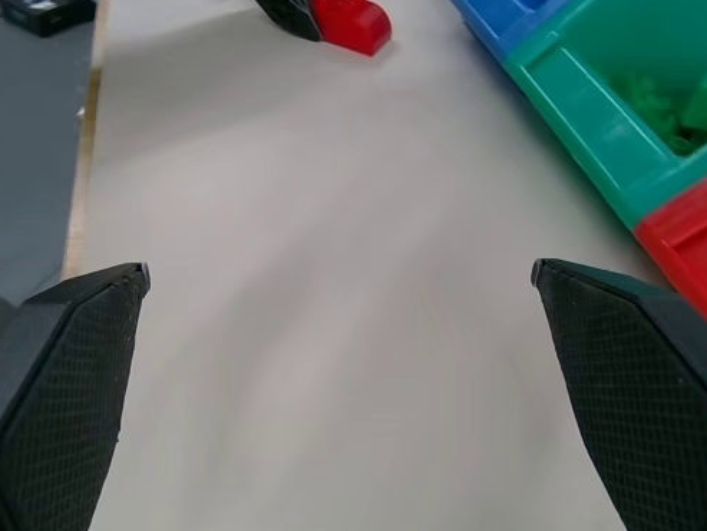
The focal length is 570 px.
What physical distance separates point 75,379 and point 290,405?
0.107 meters

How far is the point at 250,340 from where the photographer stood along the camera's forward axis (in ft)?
0.607

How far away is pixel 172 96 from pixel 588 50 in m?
0.205

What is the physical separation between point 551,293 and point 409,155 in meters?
0.172

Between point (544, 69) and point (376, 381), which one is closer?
point (376, 381)

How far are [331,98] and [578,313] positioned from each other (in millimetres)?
225

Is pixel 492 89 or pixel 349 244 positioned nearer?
pixel 349 244

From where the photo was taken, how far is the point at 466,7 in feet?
1.048

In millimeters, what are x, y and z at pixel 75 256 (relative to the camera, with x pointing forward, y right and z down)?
(194, -98, -3)

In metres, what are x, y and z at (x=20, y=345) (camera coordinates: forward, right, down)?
(0.064, -0.039, 0.009)

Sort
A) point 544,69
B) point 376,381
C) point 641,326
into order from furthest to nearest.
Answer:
point 544,69 > point 376,381 > point 641,326

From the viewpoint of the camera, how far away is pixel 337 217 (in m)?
0.231

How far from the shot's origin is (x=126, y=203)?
0.720 feet

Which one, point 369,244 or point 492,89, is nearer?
point 369,244

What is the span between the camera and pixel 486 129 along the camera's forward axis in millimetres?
285

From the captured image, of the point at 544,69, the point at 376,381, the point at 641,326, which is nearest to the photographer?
the point at 641,326

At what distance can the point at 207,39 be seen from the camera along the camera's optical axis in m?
0.316

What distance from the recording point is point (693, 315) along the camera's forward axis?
75 mm

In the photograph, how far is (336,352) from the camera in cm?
18.7

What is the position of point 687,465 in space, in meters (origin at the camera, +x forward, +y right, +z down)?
(0.067, 0.038, 0.023)

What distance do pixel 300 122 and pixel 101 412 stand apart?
8.51 inches

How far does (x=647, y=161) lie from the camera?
0.727 ft

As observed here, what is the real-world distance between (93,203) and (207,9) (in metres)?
0.185
